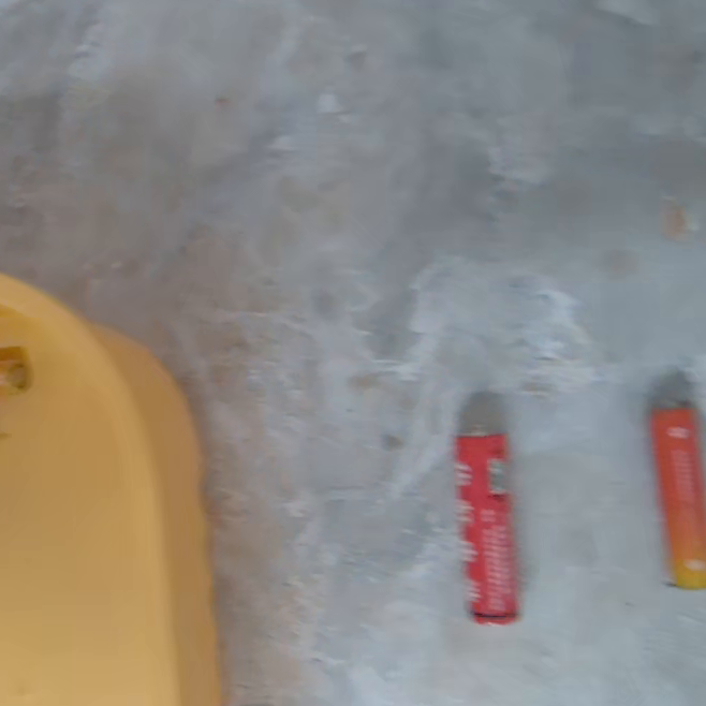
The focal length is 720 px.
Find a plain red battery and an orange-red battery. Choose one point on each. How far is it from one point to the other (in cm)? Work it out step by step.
Plain red battery: pixel (479, 442), depth ≈ 19.2 cm
Orange-red battery: pixel (672, 424), depth ≈ 18.2 cm
Difference across the image ≈ 4.6 cm
Depth difference = 19.2 - 18.2 = 1.0 cm
Total distance = √(difference across the image² + depth difference²) = √(4.6² + 1.0²) = 4.7 cm
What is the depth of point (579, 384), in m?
0.195
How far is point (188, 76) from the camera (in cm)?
21.7
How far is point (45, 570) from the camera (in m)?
0.243
